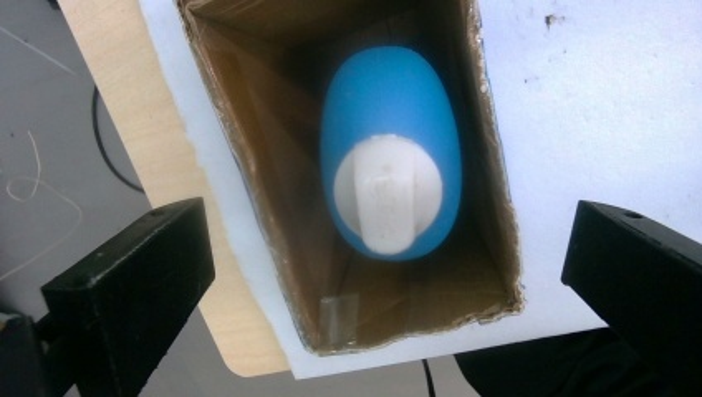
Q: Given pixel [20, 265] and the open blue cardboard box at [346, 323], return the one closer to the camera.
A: open blue cardboard box at [346, 323]
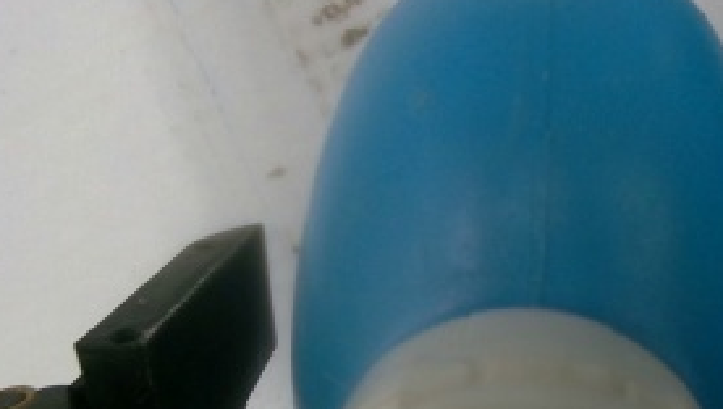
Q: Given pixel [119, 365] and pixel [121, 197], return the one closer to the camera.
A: pixel [119, 365]
